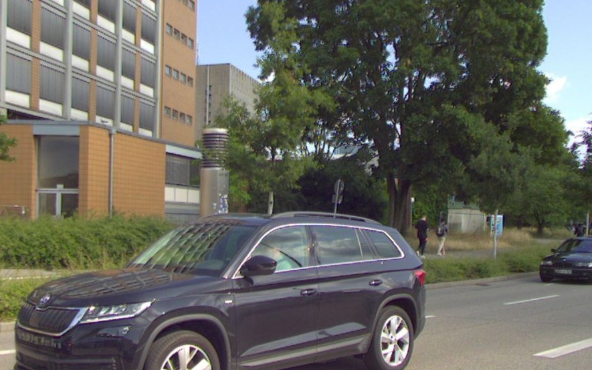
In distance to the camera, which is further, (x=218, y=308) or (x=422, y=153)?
(x=422, y=153)

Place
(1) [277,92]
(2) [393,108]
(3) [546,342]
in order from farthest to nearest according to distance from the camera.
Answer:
(2) [393,108]
(1) [277,92]
(3) [546,342]

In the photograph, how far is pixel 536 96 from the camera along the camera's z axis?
111 ft

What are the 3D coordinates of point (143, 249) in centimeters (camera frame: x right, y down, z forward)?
(-154, 63, 654)

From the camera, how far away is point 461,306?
13555 millimetres

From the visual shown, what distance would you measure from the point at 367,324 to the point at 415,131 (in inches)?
1015

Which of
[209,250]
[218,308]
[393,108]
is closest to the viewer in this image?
[218,308]

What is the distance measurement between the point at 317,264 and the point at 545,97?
106ft

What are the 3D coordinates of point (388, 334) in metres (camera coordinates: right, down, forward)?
(0.95, 1.50, 6.92)

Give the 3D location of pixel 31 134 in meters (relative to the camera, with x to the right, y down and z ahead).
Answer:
(-10.78, -2.00, 26.38)

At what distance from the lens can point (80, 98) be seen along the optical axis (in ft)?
153

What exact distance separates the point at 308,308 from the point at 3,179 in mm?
23579

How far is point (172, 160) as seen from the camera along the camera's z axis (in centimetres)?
3299

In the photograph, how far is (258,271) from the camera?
5534 mm

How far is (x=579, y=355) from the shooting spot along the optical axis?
8213mm

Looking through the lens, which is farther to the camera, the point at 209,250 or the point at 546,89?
the point at 546,89

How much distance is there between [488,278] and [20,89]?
31.2m

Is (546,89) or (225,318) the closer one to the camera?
(225,318)

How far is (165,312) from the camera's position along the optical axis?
4915 mm

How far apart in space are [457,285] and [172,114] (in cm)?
4911

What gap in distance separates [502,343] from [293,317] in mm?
4179

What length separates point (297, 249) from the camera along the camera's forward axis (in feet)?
21.0

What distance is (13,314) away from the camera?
5.16 metres
